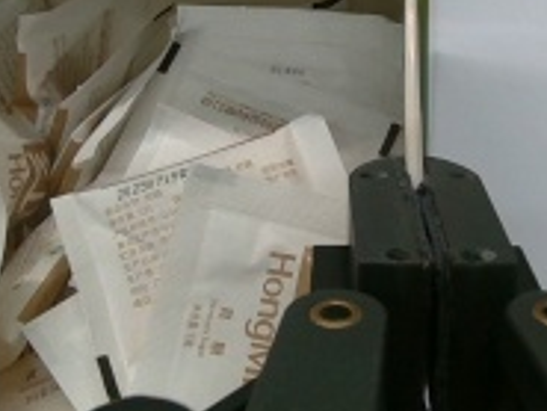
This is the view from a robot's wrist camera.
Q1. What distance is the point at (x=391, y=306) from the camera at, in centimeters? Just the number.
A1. 7.8

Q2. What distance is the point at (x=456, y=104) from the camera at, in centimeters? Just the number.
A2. 27.2

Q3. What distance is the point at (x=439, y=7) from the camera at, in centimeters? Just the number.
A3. 31.9

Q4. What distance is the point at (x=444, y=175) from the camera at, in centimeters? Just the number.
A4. 10.0

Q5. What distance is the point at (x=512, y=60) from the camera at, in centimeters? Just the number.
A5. 28.5

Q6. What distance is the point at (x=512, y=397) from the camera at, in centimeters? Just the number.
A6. 7.2

